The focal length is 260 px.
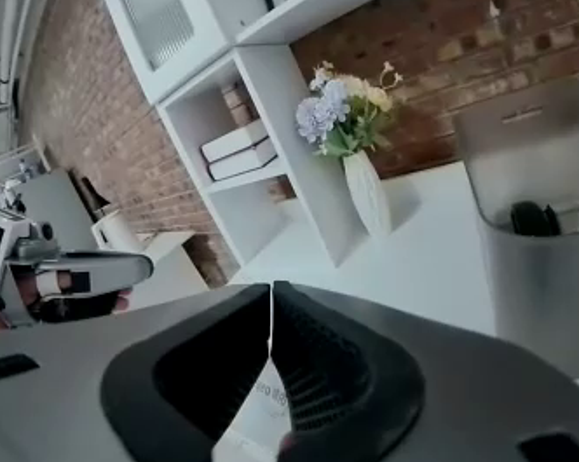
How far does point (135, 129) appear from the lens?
113.7cm

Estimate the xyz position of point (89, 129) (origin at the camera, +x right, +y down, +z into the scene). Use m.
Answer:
(-1.331, -0.599, 1.383)

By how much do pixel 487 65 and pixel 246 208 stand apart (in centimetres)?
72.9

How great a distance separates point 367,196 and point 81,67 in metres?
1.716

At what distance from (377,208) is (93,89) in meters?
1.611

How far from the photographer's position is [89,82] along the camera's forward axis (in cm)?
111.3

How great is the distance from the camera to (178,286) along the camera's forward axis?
1.250m

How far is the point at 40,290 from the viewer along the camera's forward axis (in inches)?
7.48

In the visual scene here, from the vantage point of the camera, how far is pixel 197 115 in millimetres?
631

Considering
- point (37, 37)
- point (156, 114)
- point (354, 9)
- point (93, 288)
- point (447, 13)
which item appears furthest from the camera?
point (37, 37)

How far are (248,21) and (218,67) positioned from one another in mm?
124

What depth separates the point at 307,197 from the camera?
53.0 cm

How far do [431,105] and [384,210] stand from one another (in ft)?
0.962

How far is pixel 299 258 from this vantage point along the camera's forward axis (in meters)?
0.684

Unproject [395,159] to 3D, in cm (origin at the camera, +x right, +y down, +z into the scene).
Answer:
(29.7, -18.7, 69.3)

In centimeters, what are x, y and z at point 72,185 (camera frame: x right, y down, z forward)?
(-193.7, -29.6, 192.3)

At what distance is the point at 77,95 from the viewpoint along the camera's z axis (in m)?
1.246

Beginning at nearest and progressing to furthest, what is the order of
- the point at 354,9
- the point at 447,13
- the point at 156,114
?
the point at 447,13 < the point at 354,9 < the point at 156,114

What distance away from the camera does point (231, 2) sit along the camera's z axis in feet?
1.238

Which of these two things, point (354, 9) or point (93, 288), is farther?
point (354, 9)

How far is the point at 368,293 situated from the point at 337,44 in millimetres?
591

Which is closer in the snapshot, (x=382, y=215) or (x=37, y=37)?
(x=382, y=215)
